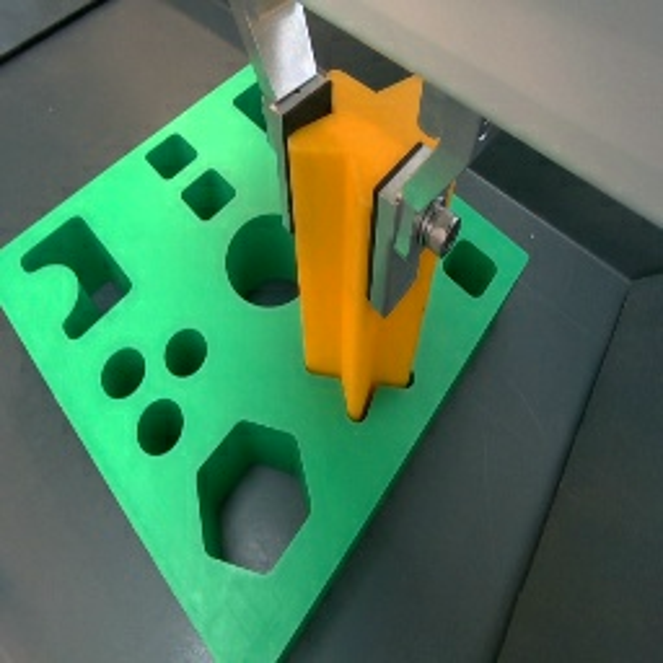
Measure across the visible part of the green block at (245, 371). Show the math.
True span ~ 24.2 cm
Edges: (27, 234), (400, 468)
Span in the image = sqrt((400 - 27)**2 + (468 - 234)**2) = 440 px
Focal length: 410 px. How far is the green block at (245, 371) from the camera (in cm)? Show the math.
Distance = focal length * true span / span in the image = 410 * 24.2 / 440 = 22.6 cm
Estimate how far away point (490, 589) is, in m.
0.221
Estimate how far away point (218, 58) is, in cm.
40.1
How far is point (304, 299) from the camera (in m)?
0.171
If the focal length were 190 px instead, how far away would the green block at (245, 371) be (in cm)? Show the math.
Distance = focal length * true span / span in the image = 190 * 24.2 / 440 = 10.4 cm
